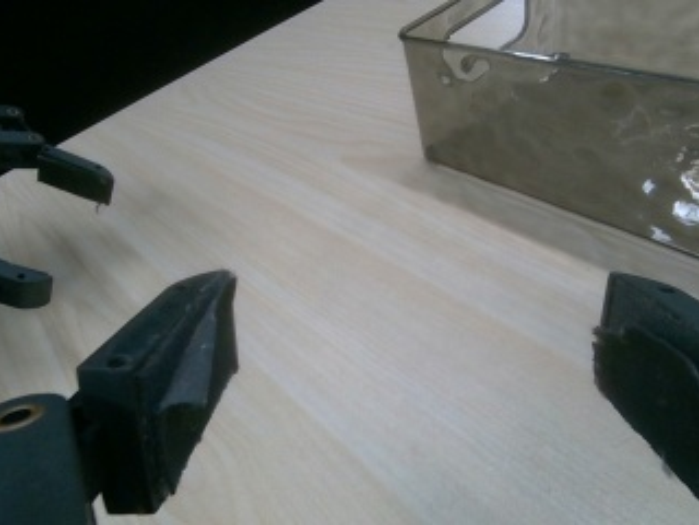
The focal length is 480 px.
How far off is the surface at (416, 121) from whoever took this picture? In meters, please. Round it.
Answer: Approximately 0.32 m.
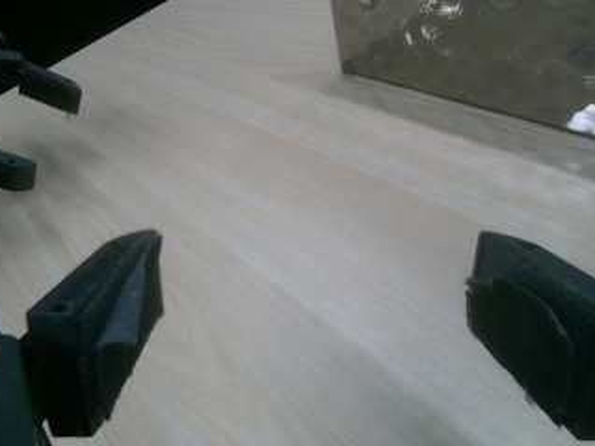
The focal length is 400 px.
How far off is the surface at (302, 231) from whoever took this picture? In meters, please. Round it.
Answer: Approximately 0.21 m.
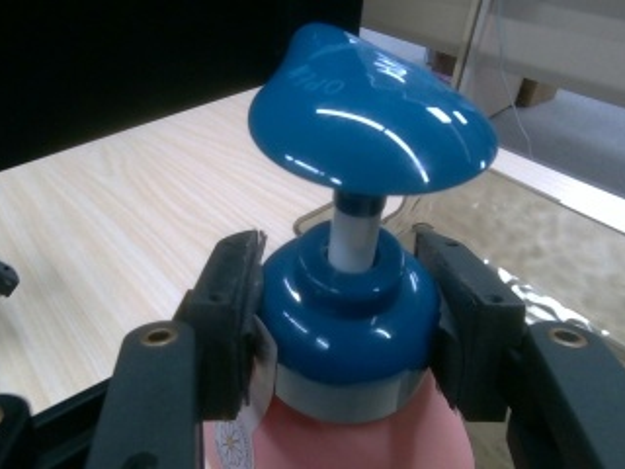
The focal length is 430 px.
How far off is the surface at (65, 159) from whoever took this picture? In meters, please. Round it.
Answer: Approximately 0.44 m.
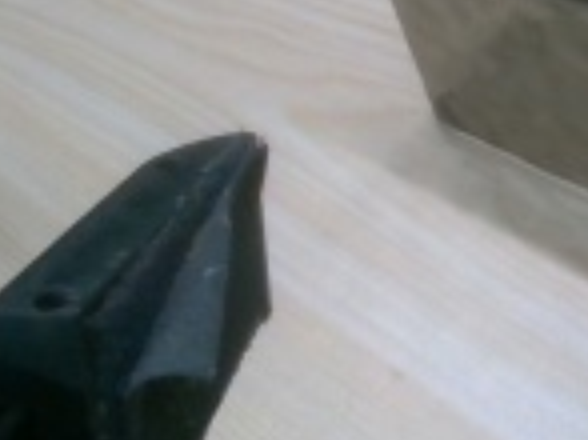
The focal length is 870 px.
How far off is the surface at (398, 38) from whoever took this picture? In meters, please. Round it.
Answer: Approximately 0.32 m.
